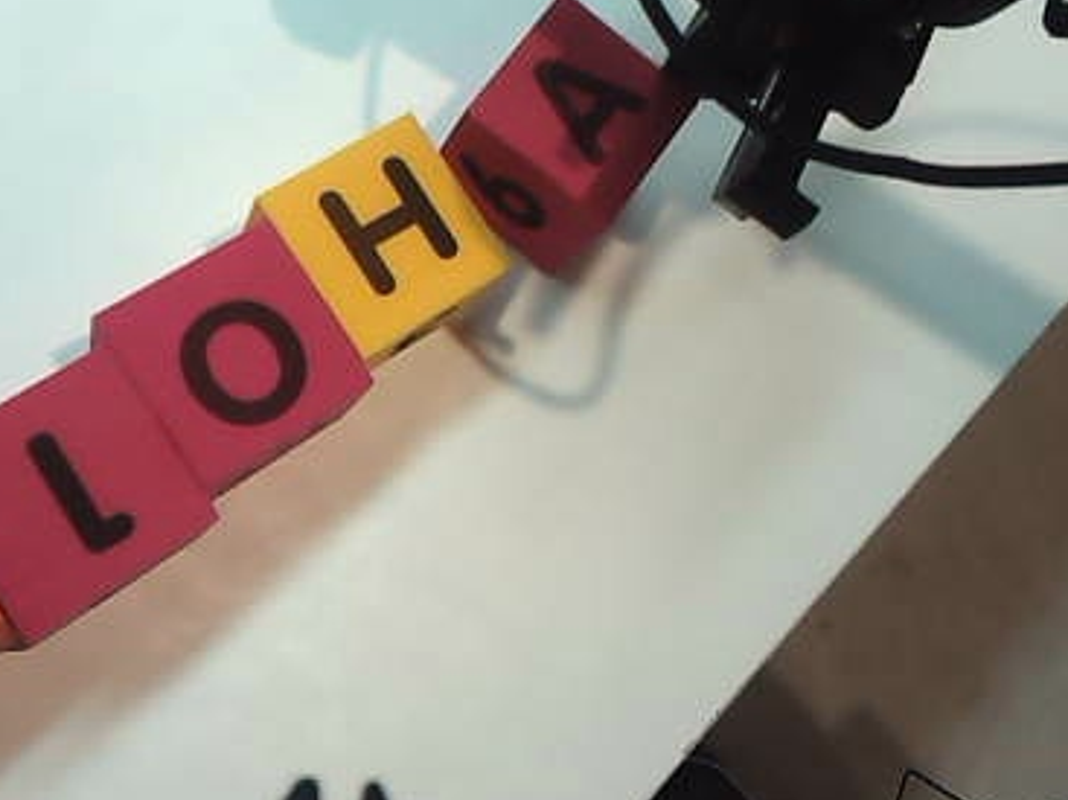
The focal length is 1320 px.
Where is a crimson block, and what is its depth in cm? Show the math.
Pixel: (571, 120)
Endpoints: (490, 78), (630, 192)
Size in the image = sqrt((630 - 490)**2 + (192 - 78)**2) = 181 px
True size ~ 5.0 cm
Depth = focal length * true size / size in the image = 1320 * 5.0 / 181 = 36.5 cm
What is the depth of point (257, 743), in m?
0.35
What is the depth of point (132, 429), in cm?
31.1
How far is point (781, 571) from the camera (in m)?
0.40
